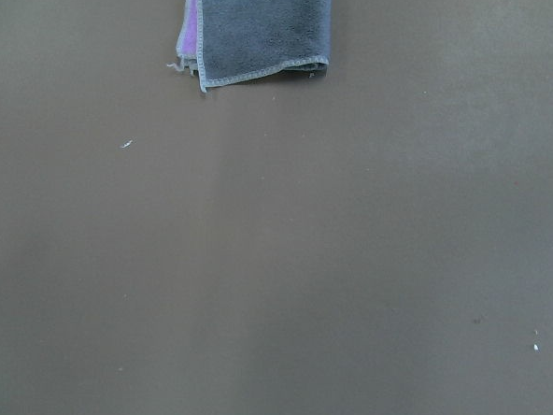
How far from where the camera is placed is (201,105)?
36.2 cm

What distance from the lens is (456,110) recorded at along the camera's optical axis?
315 mm

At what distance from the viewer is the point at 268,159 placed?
341mm

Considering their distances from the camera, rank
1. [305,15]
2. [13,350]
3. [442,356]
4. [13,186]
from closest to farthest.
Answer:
[442,356], [305,15], [13,350], [13,186]

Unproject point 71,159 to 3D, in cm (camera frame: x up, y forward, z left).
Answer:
(4.2, 38.1, 18.0)

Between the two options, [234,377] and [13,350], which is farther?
[13,350]

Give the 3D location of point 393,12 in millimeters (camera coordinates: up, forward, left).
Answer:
(153, 337, -92)

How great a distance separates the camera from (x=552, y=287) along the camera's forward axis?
28.3 centimetres

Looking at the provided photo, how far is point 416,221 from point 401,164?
0.043 m

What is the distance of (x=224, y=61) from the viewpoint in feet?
1.160

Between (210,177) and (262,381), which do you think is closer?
(262,381)

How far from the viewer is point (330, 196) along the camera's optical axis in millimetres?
325

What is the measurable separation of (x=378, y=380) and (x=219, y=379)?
11.6 cm

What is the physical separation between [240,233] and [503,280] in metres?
0.189

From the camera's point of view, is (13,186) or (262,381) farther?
(13,186)

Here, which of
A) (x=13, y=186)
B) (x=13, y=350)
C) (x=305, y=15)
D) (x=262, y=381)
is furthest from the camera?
(x=13, y=186)

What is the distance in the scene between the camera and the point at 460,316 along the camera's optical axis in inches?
11.53

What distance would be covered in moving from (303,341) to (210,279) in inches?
3.34

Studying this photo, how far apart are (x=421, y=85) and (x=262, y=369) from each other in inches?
9.51

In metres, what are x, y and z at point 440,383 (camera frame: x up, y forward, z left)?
(-0.118, 0.289, -0.110)

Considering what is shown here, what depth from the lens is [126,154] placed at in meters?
0.370

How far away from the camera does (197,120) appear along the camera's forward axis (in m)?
0.360

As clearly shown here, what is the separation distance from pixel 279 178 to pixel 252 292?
89 mm
